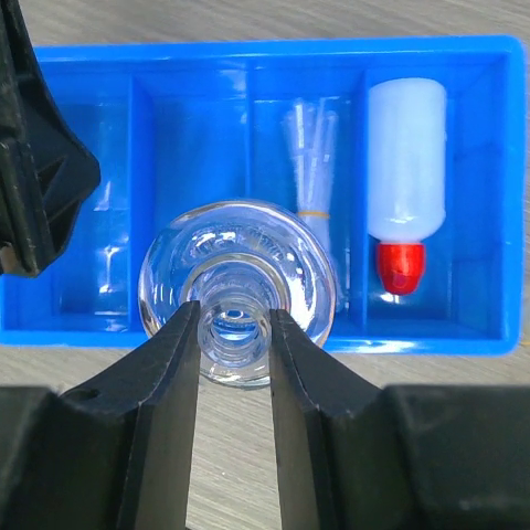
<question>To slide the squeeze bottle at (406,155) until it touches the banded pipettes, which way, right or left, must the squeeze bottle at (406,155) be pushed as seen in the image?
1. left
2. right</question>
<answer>1</answer>
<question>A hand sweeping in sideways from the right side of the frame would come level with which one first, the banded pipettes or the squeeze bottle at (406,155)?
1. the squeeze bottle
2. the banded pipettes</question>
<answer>1</answer>
